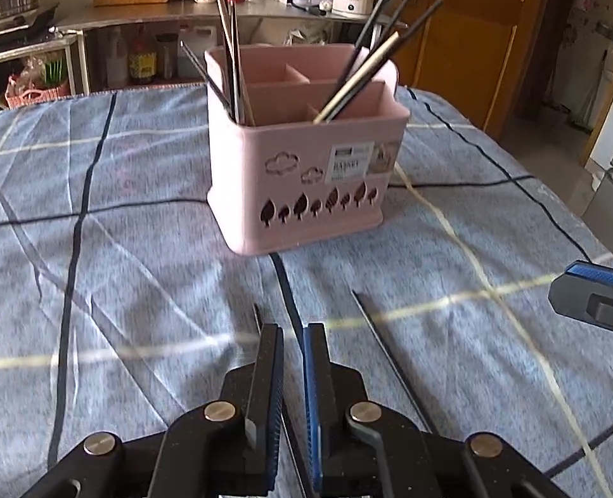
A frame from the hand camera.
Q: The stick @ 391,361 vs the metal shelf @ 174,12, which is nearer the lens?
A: stick
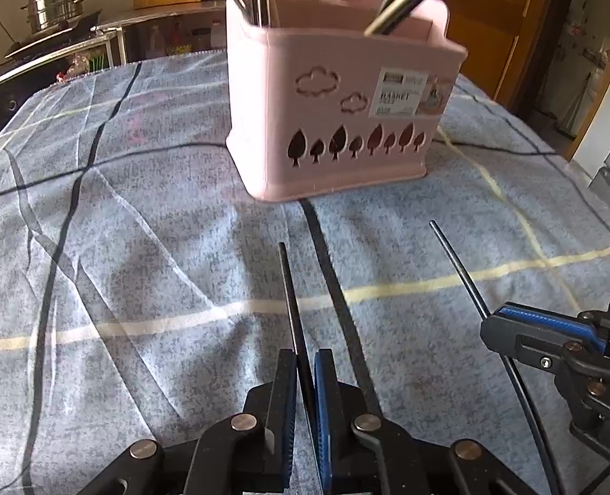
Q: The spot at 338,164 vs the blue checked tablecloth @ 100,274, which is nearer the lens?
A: blue checked tablecloth @ 100,274
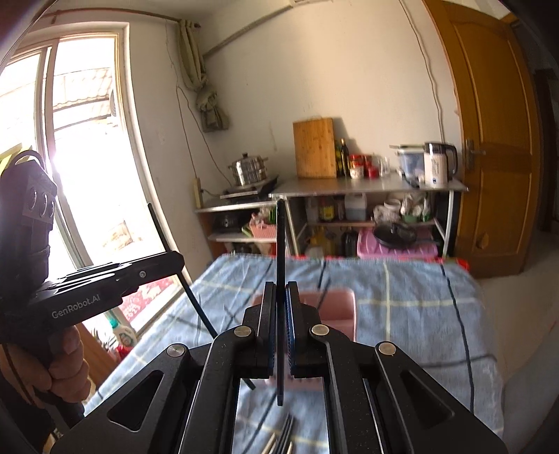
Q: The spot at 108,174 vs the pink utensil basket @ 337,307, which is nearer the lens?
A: pink utensil basket @ 337,307
